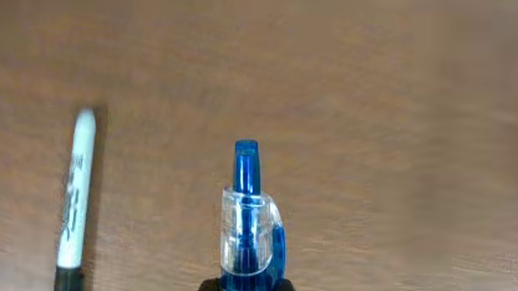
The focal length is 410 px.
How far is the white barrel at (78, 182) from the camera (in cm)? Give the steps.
True span ≈ 9.0 cm
Edge pixels: (68, 267), (88, 109)
Apparent span = √((88 - 68)² + (267 - 109)²) = 159 px
Depth = focal length · true span / apparent span = 410 · 9.0 / 159 = 23.2 cm
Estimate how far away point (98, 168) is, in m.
0.236
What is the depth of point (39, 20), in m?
0.237
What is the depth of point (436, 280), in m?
0.237
